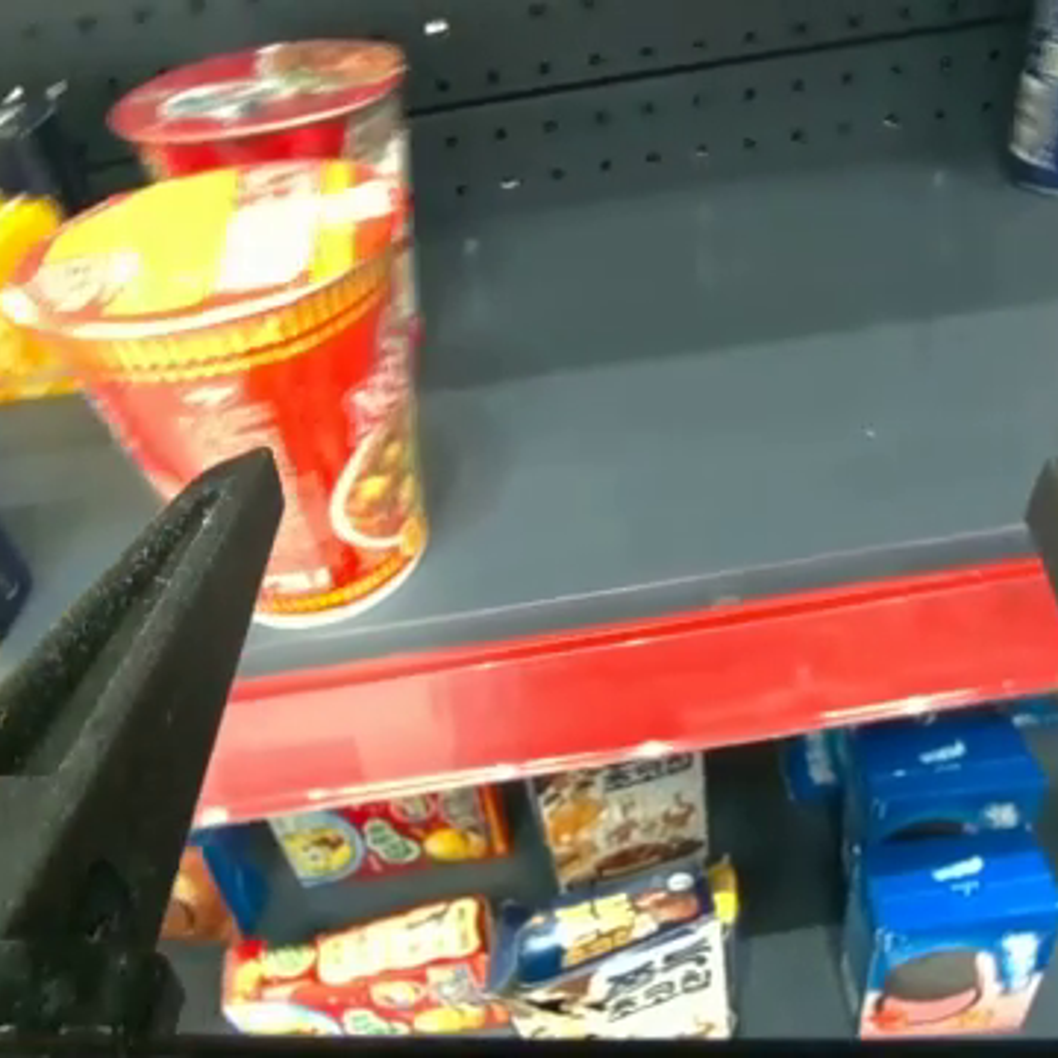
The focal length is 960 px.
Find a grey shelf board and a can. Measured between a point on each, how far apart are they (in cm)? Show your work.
Grey shelf board: pixel (765, 368), depth ≈ 34.2 cm
Can: pixel (210, 298), depth ≈ 21.0 cm
Difference in the image plane ≈ 14.7 cm
Depth difference = 34.2 − 21.0 = 13.2 cm
Distance = √(difference in the image plane² + depth difference²) = √(14.7² + 13.2²) = 19.8 cm
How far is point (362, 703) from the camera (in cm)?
26.8
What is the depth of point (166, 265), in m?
0.224
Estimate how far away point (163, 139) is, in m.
0.309
